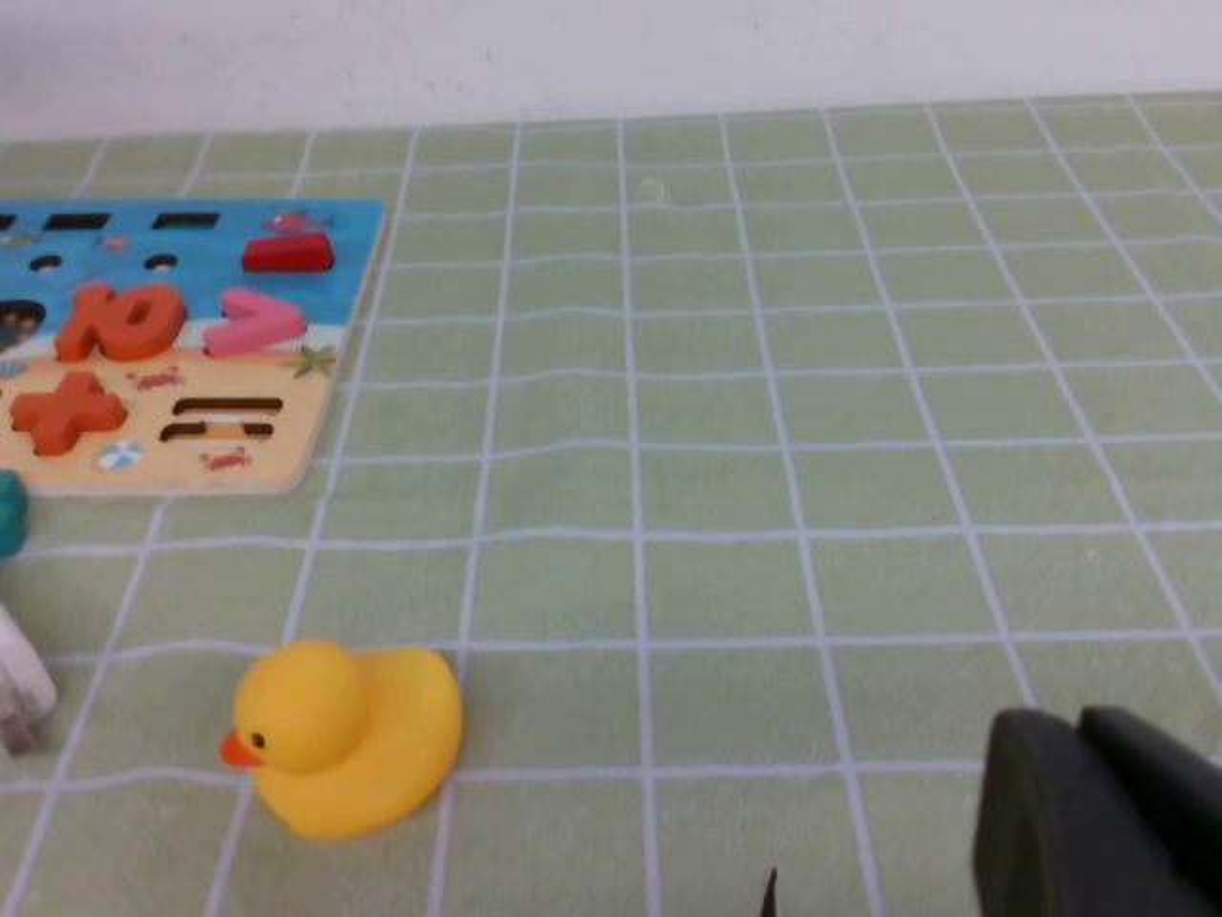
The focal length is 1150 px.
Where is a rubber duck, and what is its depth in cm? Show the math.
Pixel: (346, 734)
Edge pixels: (231, 732), (459, 750)
Span in the image = sqrt((459 - 231)^2 + (750 - 732)^2) = 229 px
Physical span: about 5.7 cm
Distance = focal length * physical span / span in the image = 1150 * 5.7 / 229 = 28.6 cm
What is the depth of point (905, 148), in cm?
55.3
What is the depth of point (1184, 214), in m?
0.512
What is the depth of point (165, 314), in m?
0.436
